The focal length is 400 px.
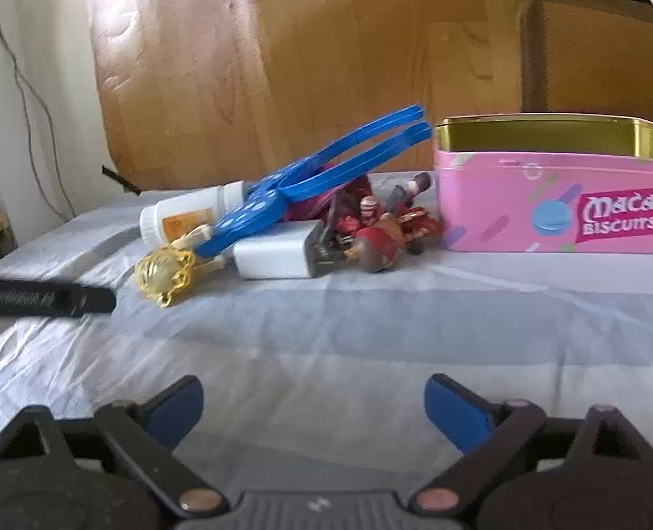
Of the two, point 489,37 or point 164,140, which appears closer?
point 489,37

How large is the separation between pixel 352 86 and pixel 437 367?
1.537 ft

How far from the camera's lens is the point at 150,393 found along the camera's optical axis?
0.190 metres

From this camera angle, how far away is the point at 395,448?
142 mm

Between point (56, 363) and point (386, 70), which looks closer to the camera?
point (56, 363)

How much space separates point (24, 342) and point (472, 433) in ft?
1.074

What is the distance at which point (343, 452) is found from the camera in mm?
144

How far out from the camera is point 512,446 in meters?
0.064

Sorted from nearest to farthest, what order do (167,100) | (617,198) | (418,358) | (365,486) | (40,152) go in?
(365,486), (418,358), (617,198), (167,100), (40,152)

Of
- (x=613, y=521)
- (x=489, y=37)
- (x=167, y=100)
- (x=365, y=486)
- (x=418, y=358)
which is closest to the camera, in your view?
(x=613, y=521)

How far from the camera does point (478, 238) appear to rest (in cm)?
26.6

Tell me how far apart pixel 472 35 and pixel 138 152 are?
60.2 cm

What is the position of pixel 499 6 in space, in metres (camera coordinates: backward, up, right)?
(-0.423, 0.354, 0.233)

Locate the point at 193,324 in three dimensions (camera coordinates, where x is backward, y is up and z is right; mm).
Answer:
(-243, -37, -85)

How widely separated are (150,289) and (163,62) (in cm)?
50.0

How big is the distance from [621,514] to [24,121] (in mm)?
1042

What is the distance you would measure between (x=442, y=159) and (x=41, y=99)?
0.884m

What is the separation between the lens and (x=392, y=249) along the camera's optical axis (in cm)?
25.9

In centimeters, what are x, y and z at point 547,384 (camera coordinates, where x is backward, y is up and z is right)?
(-15.2, -5.1, 9.8)

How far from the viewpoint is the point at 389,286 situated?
24.8 centimetres

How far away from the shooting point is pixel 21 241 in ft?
2.315

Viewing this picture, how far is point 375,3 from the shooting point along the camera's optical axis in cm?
46.0

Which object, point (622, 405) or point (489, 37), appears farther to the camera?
point (489, 37)
